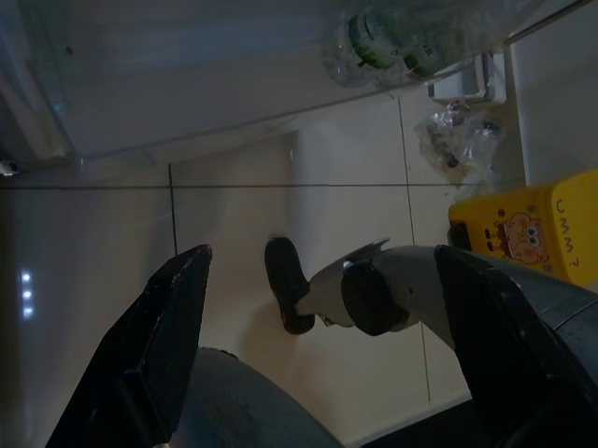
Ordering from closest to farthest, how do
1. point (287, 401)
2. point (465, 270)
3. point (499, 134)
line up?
point (465, 270) → point (287, 401) → point (499, 134)

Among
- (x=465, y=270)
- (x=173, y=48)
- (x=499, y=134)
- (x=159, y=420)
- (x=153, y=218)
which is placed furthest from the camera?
(x=499, y=134)

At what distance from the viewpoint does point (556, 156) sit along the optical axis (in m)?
0.948

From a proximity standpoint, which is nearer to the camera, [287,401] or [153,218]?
[287,401]

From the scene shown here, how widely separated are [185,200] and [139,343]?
0.609 m

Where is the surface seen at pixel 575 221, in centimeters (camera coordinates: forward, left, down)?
(75.6, -56.5, -0.6)

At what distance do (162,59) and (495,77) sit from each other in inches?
39.41

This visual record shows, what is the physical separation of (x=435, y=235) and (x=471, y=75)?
462mm

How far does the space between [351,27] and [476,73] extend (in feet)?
2.779

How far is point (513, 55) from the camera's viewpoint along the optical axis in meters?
1.033

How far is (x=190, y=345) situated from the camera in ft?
0.300

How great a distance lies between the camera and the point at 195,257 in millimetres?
101

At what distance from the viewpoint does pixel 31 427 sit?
0.519 meters

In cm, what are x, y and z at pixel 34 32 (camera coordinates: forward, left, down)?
(19.9, 14.2, -10.4)

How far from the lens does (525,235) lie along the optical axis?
31.44 inches

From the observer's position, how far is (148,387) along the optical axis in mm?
69

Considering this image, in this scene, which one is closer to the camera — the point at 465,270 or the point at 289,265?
the point at 465,270

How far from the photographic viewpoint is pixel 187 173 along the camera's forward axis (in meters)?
0.661

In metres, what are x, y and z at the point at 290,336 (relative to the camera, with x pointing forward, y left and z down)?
(0.720, 0.017, 0.216)

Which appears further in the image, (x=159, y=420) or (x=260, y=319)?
(x=260, y=319)

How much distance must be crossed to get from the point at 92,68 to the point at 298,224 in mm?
496

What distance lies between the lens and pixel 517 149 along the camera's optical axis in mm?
1046

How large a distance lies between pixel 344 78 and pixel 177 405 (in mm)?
350
